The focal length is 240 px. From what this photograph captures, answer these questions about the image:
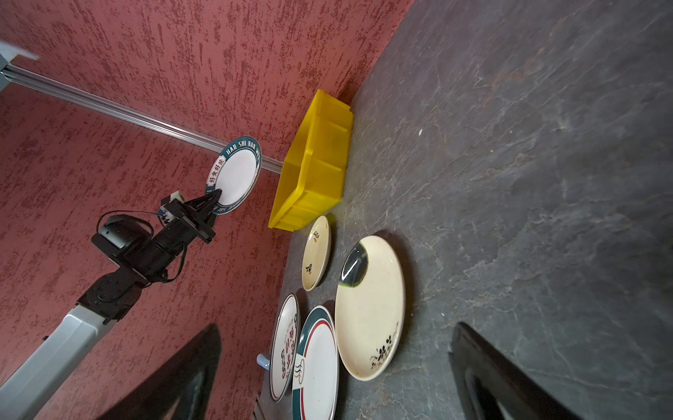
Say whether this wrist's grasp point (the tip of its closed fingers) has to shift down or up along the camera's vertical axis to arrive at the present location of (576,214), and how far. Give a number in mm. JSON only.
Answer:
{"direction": "up", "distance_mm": 45}

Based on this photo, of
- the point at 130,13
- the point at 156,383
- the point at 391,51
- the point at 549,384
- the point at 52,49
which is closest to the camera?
the point at 156,383

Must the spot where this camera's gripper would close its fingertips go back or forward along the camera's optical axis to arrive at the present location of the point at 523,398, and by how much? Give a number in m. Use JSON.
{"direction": "back", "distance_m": 0.035}

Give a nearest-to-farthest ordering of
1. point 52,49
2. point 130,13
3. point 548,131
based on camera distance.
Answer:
point 548,131 → point 130,13 → point 52,49

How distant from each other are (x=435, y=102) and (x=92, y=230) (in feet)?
3.052

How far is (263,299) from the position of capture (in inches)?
31.90

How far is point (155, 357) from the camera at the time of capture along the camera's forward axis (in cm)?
65.0

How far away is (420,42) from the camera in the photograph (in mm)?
362

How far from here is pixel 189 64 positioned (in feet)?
2.041

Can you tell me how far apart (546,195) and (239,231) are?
85.1 centimetres

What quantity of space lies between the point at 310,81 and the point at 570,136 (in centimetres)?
58.3

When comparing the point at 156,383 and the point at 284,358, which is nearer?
the point at 156,383

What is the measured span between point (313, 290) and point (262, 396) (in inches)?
15.74

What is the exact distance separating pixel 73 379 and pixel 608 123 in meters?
1.011

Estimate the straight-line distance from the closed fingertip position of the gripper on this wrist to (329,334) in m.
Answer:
0.317

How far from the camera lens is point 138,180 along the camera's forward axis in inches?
30.41

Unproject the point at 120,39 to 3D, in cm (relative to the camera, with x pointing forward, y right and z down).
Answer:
(58.1, -52.3, -38.2)

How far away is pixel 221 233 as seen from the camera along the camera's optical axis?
0.825m

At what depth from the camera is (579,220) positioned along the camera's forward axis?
13.6 cm

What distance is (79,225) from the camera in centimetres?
67.4

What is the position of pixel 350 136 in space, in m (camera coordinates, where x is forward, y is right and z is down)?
(0.542, 0.040, -0.146)

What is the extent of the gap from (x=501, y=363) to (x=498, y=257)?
117 millimetres

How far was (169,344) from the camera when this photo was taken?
2.202ft

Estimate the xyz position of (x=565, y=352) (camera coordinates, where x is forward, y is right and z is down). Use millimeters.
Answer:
(127, 126, 75)

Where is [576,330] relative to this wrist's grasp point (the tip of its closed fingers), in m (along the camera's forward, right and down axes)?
(0.031, 0.131, 0.012)

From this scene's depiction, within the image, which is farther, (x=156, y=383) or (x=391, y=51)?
(x=391, y=51)

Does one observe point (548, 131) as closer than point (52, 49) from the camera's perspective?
Yes
